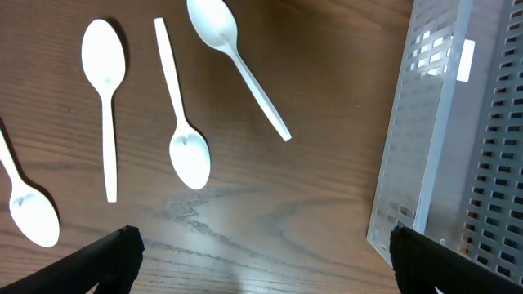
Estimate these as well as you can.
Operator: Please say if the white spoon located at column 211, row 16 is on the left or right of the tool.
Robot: Left!
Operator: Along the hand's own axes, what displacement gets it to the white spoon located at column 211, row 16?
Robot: 5.0 cm left, 7.3 cm up, 21.1 cm forward.
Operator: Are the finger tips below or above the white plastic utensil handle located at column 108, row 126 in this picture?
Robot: Below.
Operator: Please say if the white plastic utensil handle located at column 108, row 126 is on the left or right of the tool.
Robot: Left!
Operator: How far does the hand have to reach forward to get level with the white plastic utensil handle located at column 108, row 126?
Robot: Approx. 16.4 cm.
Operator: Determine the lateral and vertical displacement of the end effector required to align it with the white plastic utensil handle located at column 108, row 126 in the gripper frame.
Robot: 14.8 cm left, 2.0 cm down.
